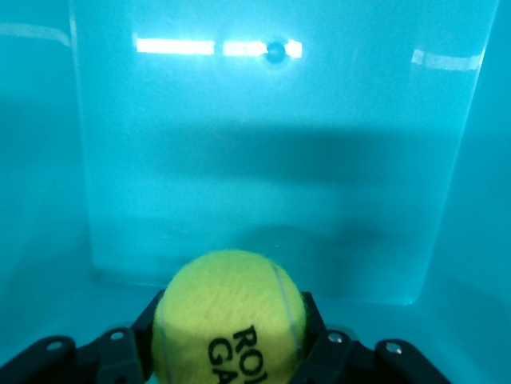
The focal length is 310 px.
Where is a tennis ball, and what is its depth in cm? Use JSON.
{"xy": [229, 324], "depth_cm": 10.4}
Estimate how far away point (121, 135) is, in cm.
17.9
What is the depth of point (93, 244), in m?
0.200
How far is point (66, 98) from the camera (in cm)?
16.6
